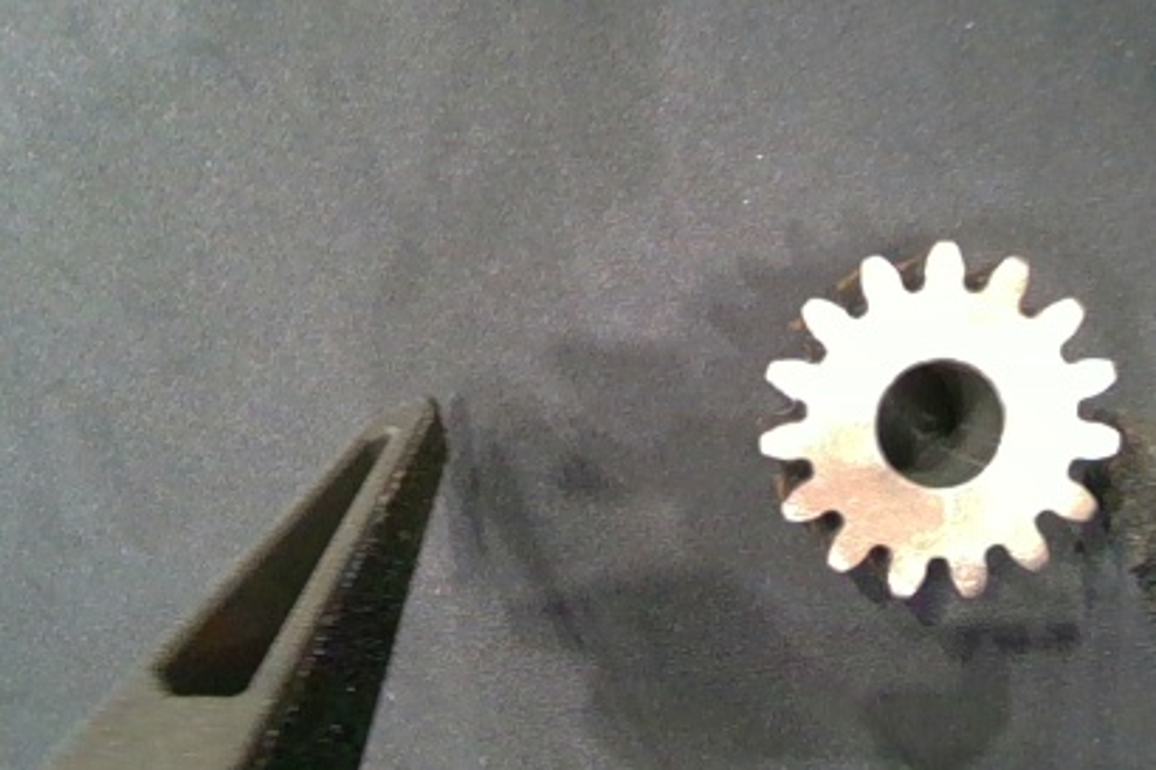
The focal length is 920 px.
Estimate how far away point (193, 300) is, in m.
0.133
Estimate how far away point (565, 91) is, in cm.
12.9
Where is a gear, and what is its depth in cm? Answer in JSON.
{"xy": [943, 432], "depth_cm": 12.8}
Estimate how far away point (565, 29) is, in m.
0.128
